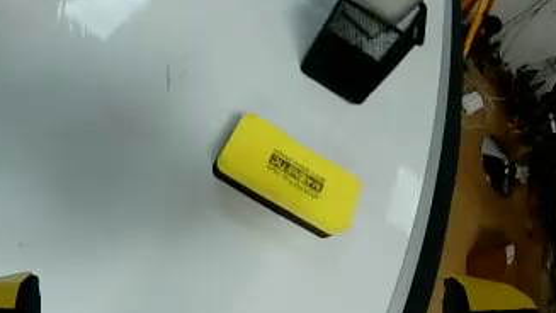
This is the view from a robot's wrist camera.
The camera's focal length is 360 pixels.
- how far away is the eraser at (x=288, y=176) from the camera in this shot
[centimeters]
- Around 26.6 centimeters.
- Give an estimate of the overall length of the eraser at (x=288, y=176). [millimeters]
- Around 119 millimeters.
